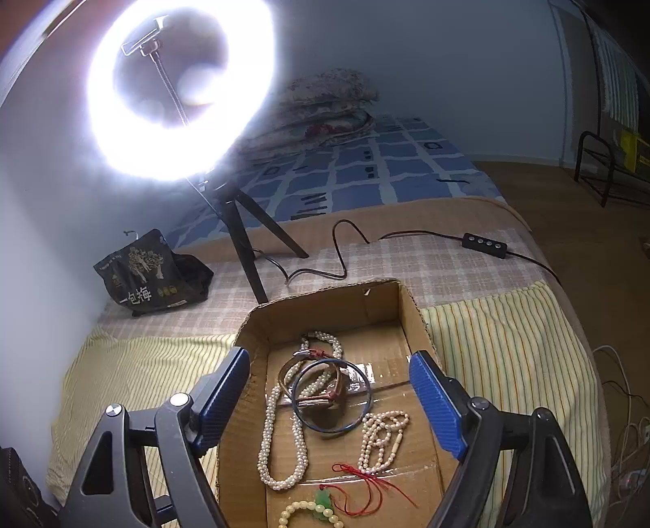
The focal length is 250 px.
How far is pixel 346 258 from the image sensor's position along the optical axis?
1.210 feet

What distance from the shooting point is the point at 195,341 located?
1.043 feet

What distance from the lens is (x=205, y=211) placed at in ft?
2.502

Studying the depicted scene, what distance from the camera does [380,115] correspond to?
1.171 m

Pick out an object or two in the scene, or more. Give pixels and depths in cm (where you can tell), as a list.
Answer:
- ring light [179,89]
- black bag [150,272]: 35.0 cm

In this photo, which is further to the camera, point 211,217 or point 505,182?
point 505,182

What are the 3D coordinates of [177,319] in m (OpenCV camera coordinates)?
(-0.260, 0.064, 0.375)

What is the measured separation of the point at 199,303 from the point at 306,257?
0.660 feet

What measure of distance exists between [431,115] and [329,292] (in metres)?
1.447

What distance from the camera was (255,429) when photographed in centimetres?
20.0

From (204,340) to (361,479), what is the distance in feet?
0.866

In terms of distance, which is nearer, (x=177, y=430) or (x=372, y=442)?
(x=177, y=430)

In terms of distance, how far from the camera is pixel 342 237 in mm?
408

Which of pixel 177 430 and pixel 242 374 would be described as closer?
pixel 177 430

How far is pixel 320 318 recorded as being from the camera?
263 mm

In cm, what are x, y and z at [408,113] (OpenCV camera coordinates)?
(46.2, -96.9, 113.6)

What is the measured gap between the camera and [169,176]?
24.6cm

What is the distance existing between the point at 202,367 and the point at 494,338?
1.149 feet
